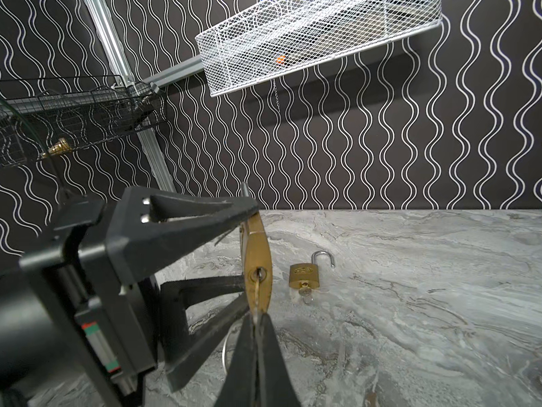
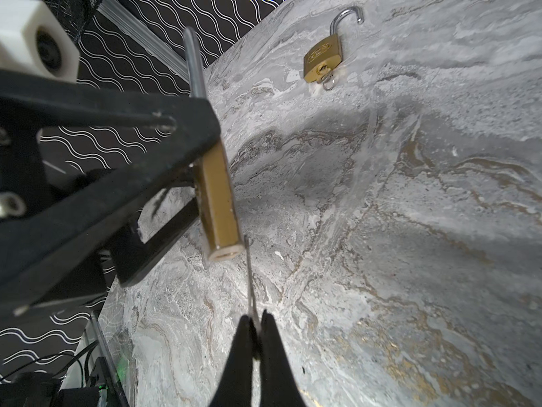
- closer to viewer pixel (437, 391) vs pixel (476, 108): Pixel (437, 391).
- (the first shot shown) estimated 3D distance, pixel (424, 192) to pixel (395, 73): 242 millimeters.
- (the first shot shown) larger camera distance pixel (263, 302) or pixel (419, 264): Pixel (419, 264).
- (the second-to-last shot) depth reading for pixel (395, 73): 457 millimeters.
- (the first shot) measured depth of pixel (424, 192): 521 millimeters.
